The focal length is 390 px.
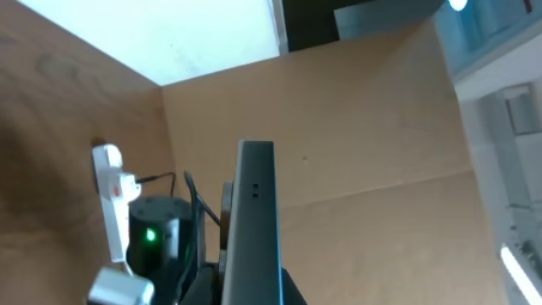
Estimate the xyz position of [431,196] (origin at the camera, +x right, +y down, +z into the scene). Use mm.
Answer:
(396, 110, 991)

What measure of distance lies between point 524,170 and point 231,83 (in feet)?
8.175

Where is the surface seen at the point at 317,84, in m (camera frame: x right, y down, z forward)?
(0.122, -0.182, 1.046)

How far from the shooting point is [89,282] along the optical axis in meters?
0.580

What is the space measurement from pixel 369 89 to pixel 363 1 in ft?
0.759

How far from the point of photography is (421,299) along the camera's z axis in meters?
0.973

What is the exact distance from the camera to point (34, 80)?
1.809 ft

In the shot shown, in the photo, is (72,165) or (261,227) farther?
(72,165)

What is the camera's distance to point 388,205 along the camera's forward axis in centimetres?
100.5

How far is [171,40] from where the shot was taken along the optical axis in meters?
0.817

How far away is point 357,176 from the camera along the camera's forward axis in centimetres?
101.9

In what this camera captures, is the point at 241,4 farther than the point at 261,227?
Yes

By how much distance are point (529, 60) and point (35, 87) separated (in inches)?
103.51

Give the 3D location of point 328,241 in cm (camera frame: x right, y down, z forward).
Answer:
(14.7, 22.9, 102.0)

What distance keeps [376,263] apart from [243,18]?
0.673m

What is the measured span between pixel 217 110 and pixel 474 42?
9.052ft

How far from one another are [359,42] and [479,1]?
259.0cm

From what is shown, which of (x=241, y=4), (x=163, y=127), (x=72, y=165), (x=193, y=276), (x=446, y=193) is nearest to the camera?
(x=193, y=276)

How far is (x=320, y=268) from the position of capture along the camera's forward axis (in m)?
1.016

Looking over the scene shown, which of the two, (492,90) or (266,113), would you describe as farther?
(492,90)

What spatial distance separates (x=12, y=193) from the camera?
18.14 inches

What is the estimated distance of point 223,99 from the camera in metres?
1.093

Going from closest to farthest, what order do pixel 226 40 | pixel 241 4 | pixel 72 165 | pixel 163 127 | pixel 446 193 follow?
pixel 72 165, pixel 241 4, pixel 226 40, pixel 446 193, pixel 163 127
